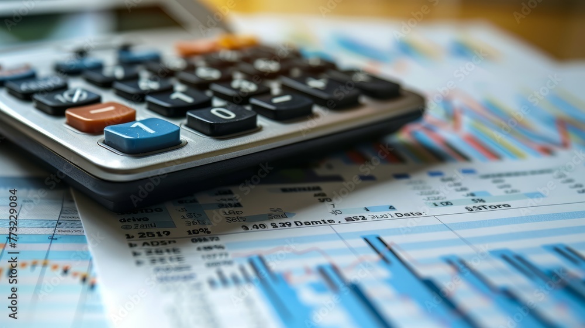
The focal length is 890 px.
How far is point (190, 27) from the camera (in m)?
0.277
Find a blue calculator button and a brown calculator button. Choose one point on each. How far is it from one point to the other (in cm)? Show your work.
Blue calculator button: at (142, 136), depth ≈ 16.5 cm
Brown calculator button: at (99, 116), depth ≈ 17.6 cm
Offset in the image plane ≈ 1.1 cm
Depth offset = 17.6 − 16.5 = 1.1 cm
Straight-line distance = √(offset in the image plane² + depth offset²) = √(1.1² + 1.1²) = 1.6 cm
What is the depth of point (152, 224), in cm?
16.5
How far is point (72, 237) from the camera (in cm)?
16.2
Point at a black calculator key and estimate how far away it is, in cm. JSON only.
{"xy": [323, 91], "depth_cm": 19.8}
